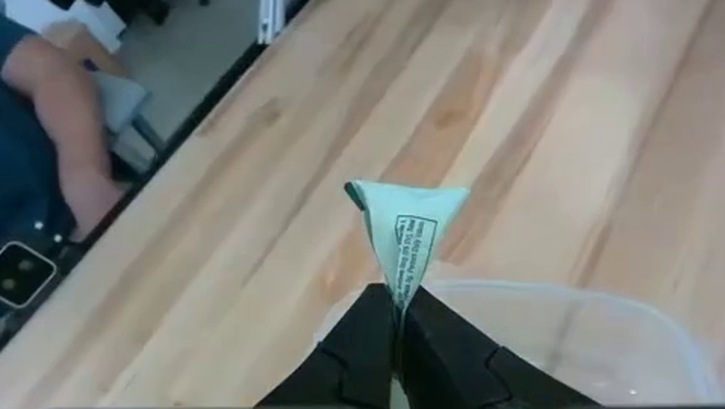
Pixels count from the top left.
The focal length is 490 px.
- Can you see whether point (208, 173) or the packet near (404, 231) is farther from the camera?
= point (208, 173)
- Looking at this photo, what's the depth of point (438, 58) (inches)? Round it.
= 15
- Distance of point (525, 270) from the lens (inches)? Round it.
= 10
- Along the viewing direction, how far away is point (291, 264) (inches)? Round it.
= 12
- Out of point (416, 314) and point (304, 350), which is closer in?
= point (416, 314)
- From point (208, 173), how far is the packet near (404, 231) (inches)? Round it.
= 13
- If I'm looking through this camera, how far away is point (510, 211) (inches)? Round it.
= 11
